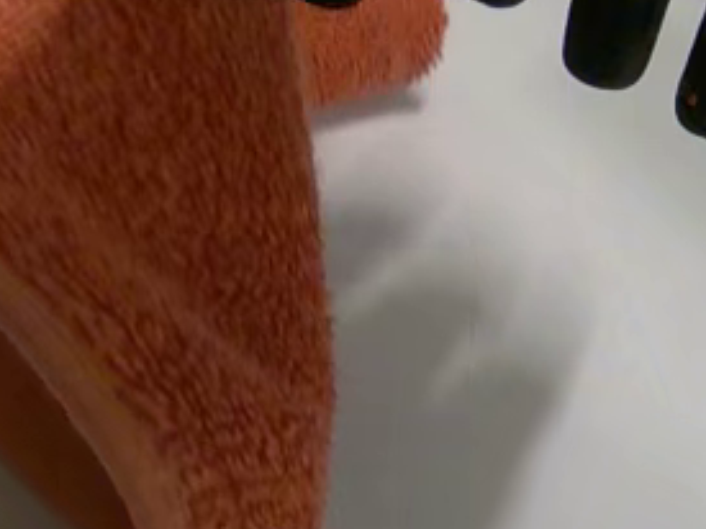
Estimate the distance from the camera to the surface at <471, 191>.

26.0 cm

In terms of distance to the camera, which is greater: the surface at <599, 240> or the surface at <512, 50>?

the surface at <512, 50>

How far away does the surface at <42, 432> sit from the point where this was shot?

14.8 cm

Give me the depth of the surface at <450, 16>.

34.4 cm

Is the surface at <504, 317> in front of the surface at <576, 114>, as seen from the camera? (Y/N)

Y

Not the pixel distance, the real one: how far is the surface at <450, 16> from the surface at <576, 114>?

5.3 cm

